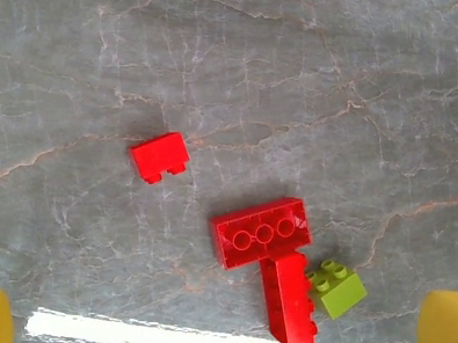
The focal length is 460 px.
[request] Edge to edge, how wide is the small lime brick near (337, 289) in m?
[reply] around 0.034 m
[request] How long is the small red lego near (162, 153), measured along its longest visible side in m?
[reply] around 0.031 m
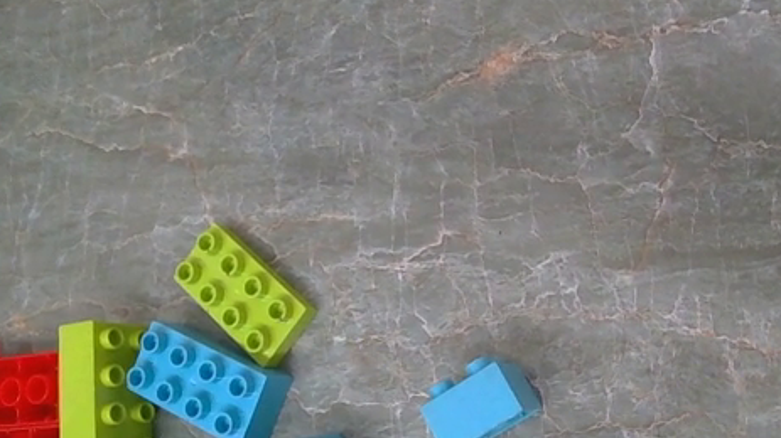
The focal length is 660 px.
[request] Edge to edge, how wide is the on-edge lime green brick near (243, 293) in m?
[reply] around 0.032 m
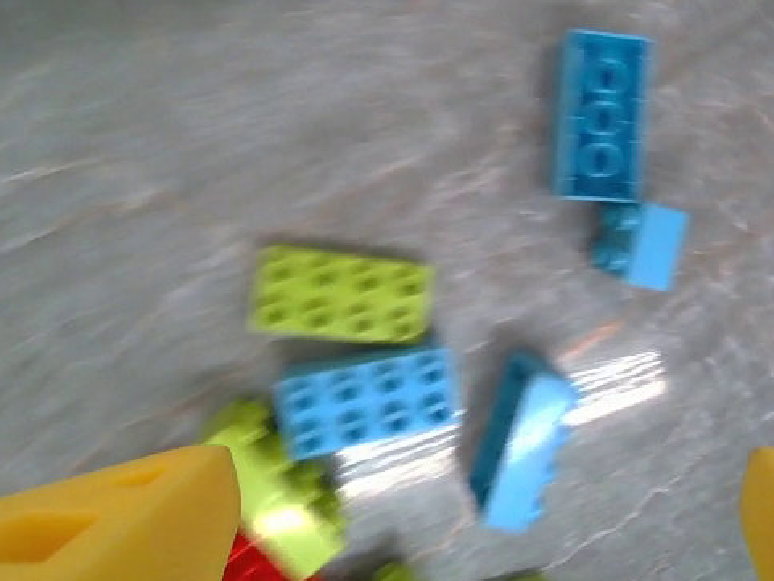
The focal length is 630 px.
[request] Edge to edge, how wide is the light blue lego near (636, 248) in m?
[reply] around 0.033 m
